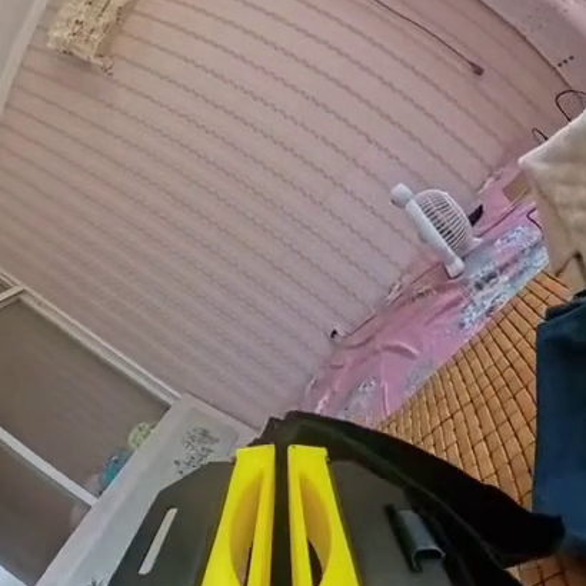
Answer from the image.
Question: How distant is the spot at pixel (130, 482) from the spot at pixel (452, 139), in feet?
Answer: 7.3 ft

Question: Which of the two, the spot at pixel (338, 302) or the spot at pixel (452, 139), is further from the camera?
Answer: The spot at pixel (338, 302)

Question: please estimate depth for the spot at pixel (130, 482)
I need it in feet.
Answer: 5.6 ft

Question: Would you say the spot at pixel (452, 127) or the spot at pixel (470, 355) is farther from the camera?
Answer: The spot at pixel (452, 127)

